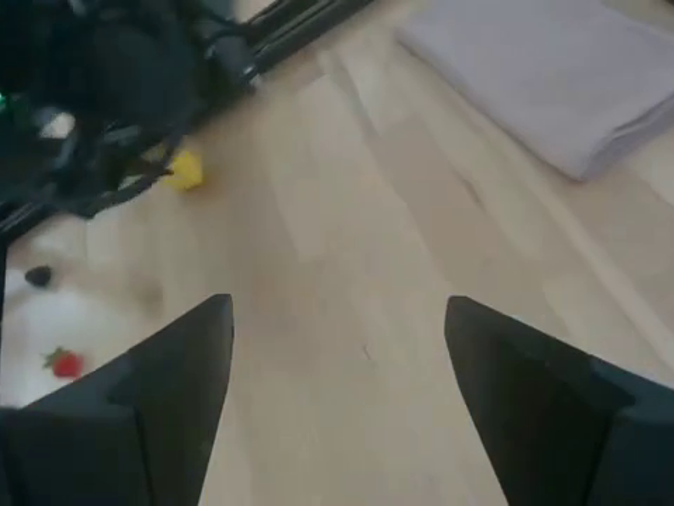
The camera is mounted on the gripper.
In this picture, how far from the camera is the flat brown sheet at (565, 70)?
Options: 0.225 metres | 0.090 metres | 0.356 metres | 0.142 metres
0.356 metres
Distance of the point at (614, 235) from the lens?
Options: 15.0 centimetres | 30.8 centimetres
30.8 centimetres
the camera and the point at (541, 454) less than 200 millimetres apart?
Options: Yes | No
Yes
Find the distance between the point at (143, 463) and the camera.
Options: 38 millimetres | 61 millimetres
61 millimetres
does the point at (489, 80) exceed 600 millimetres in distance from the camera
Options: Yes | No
No
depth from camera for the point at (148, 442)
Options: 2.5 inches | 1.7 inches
2.5 inches
